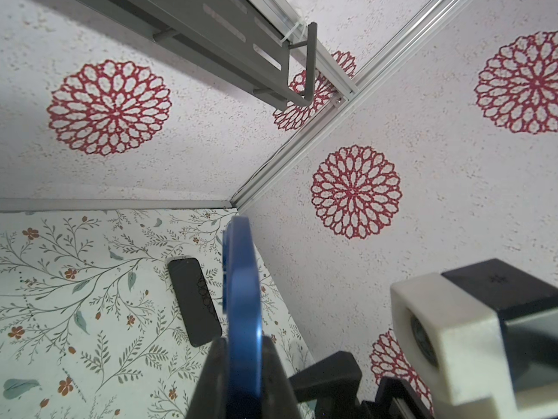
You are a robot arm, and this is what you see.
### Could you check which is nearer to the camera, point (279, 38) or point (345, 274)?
point (279, 38)

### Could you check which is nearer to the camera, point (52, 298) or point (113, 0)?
point (113, 0)

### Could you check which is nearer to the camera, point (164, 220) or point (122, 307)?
point (122, 307)

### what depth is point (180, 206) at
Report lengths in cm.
64.4 centimetres

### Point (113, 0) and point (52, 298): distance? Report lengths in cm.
34.3 centimetres

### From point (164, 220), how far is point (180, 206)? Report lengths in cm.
8.2 centimetres

